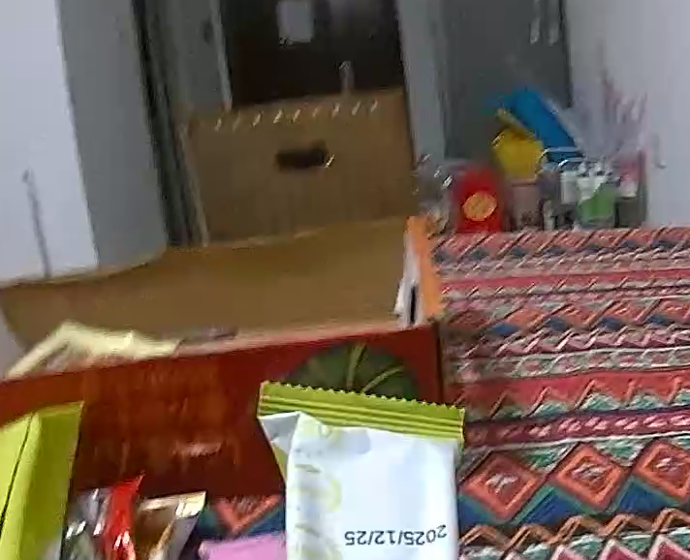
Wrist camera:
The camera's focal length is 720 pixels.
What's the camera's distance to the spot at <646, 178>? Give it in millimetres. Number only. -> 1929
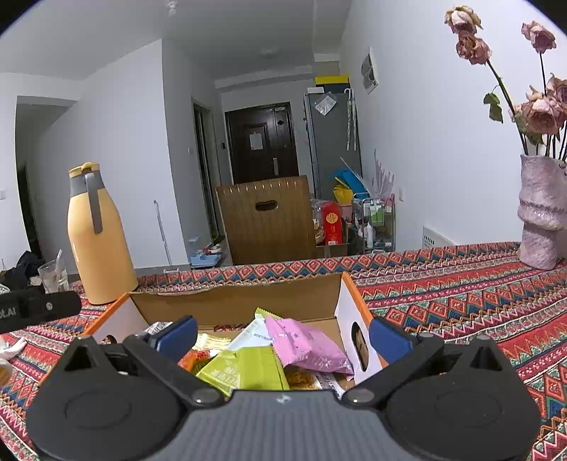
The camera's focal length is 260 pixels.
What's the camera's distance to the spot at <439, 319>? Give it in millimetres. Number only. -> 313
